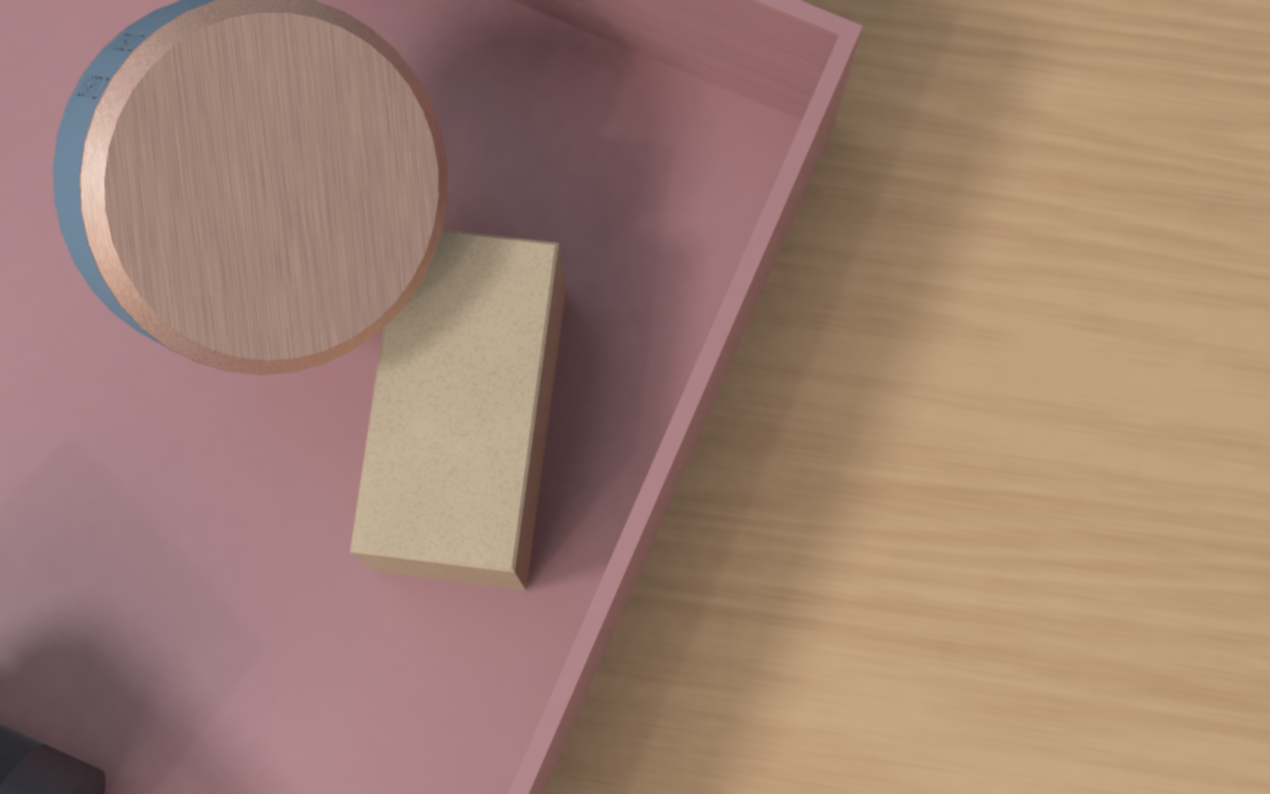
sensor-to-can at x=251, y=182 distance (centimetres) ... 47.2
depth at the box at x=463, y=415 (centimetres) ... 51.3
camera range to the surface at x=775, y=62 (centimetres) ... 54.4
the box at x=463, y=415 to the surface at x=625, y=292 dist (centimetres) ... 7.6
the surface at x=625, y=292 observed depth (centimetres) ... 57.0
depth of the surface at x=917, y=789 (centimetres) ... 55.0
